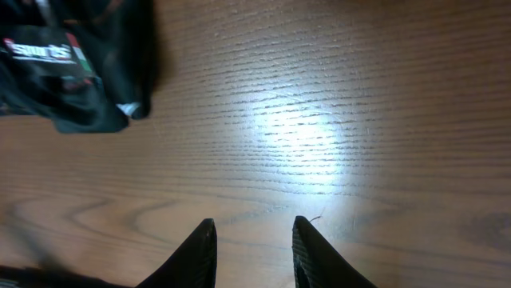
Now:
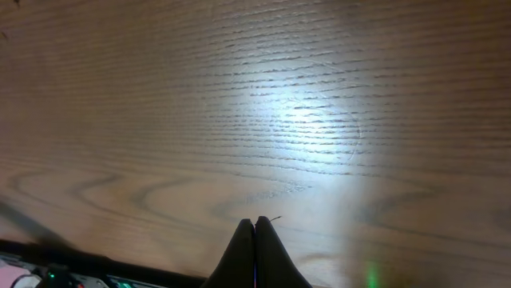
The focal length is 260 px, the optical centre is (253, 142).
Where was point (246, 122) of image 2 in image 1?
[222, 147]
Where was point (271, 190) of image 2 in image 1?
[252, 210]
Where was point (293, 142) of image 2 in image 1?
[267, 165]
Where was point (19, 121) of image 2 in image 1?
[15, 150]
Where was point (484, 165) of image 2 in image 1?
[442, 182]
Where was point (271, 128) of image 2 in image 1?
[246, 153]
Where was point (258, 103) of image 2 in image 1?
[232, 130]
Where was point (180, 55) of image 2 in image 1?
[158, 90]
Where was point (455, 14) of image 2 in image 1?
[393, 51]
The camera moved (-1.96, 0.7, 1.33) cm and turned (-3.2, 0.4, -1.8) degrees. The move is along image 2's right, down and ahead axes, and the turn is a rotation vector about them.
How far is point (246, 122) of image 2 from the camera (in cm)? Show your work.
Same point in image 1: (222, 147)
Lens distortion: small
Without the rotation = (222, 147) rotated by (3.2, -0.4, 1.8) degrees = (220, 131)
Disparity in x = 220 - 246 = -26 px
Pixels from centre = 220 - 253 = -33 px
Depth = (focal length * move right - pixels from centre * move ahead) / disparity = (260 * (-1.96) - (-33) * 1.33) / (-26) = (-509.6 - (-43.89)) / (-26) = -465.71 / (-26) = 17.9 cm
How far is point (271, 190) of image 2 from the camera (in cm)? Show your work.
Same point in image 1: (252, 210)
Lens distortion: small
Without the rotation = (252, 210) rotated by (3.2, -0.4, 1.8) degrees = (248, 195)
Disparity in x = 248 - 271 = -23 px
Pixels from centre = 248 - 253 = -5 px
Depth = (focal length * move right - pixels from centre * move ahead) / disparity = (260 * (-1.96) - (-5) * 1.33) / (-23) = (-509.6 - (-6.65)) / (-23) = -502.95 / (-23) = 21.9 cm
